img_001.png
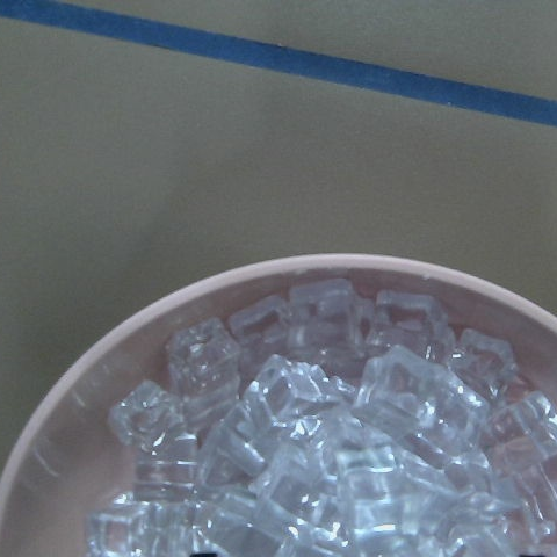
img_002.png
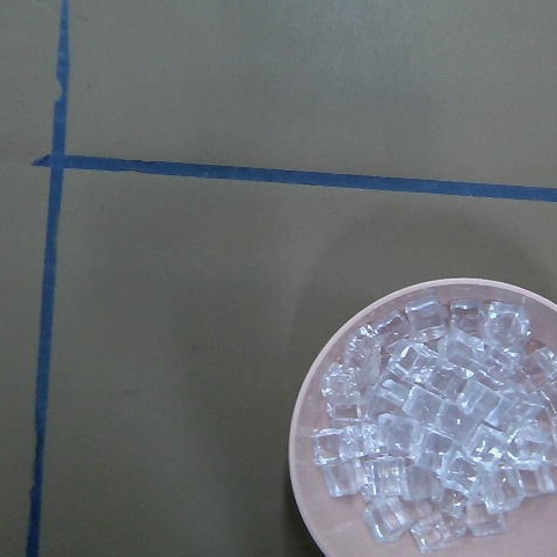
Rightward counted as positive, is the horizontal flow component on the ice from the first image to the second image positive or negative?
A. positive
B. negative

A

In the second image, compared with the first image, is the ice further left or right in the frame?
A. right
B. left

A

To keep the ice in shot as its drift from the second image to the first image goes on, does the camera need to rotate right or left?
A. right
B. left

B

